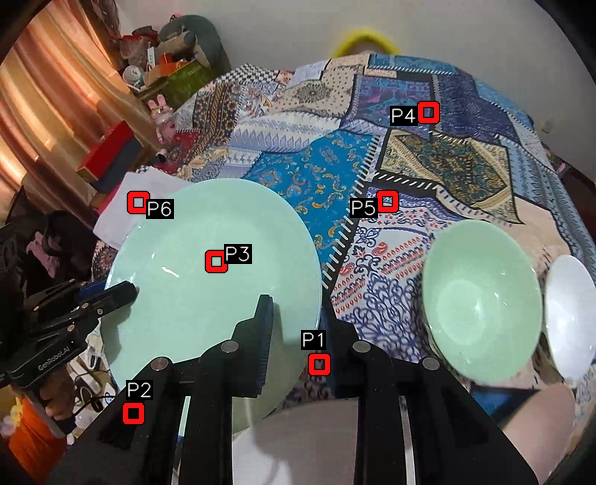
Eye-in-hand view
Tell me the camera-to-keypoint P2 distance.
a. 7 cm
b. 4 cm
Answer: b
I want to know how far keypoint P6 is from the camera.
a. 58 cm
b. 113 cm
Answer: a
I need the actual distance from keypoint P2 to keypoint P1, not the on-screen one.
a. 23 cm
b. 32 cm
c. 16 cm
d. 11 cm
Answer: c
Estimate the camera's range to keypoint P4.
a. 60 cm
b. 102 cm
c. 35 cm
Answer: c
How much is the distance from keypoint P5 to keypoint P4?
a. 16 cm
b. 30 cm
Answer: b
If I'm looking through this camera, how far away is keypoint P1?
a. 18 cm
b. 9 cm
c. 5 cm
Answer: a
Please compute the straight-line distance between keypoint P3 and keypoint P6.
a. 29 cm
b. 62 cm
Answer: b
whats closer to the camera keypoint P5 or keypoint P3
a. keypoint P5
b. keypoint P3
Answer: b
